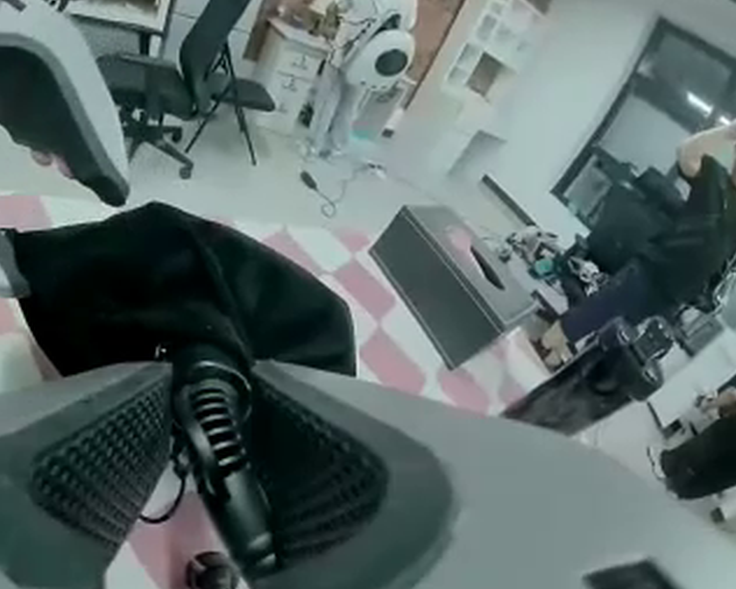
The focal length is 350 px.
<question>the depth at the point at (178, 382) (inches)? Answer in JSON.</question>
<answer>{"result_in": 4}</answer>
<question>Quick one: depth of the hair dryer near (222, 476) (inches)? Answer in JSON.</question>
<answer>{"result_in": 4}</answer>
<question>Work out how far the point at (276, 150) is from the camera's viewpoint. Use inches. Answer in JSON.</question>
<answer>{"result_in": 90}</answer>
